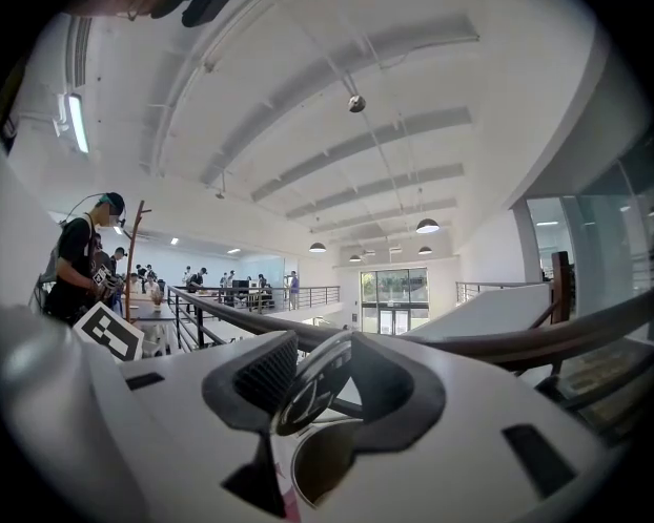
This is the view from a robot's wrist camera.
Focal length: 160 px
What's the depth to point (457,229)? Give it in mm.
4436

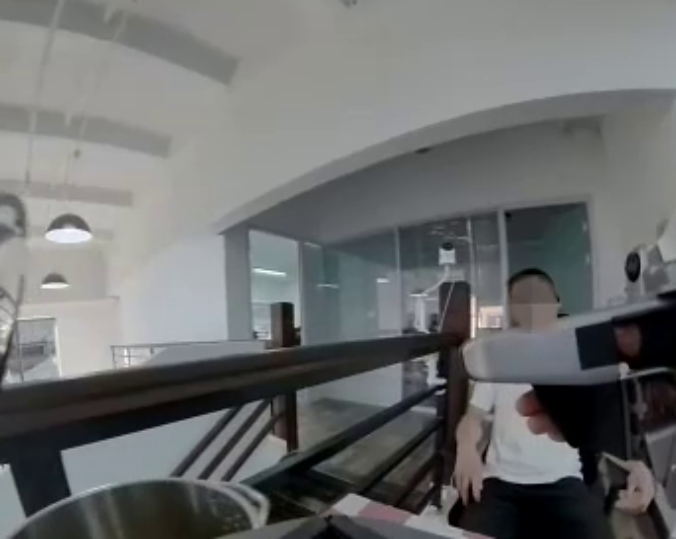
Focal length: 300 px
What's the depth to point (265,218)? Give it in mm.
3787

